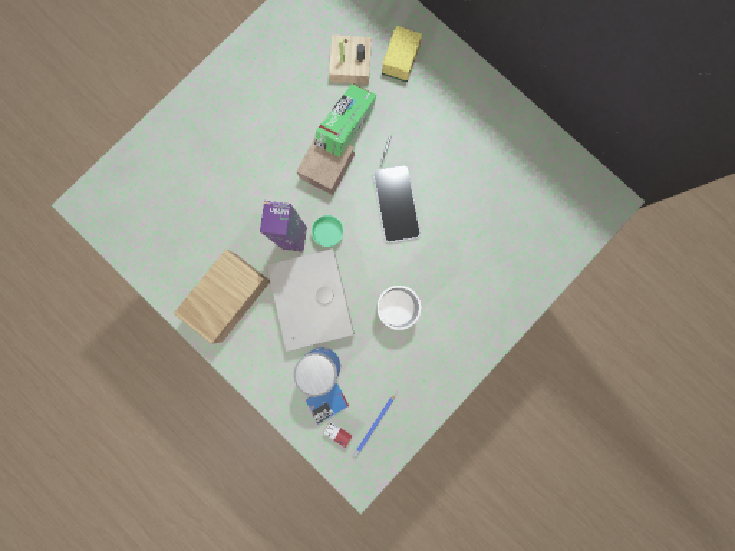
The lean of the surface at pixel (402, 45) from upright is 90°.
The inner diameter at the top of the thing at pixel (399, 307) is 2.9 inches.
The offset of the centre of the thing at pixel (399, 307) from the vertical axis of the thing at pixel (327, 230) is 8.0 inches.
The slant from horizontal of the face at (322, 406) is 12°.
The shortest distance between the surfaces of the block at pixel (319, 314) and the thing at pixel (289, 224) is 0.5 inches.
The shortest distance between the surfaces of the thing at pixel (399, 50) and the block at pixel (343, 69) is 1.0 inches.
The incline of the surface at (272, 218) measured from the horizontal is 0°.
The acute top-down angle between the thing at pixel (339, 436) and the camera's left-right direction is 32°.
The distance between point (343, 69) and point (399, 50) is 4.6 inches.
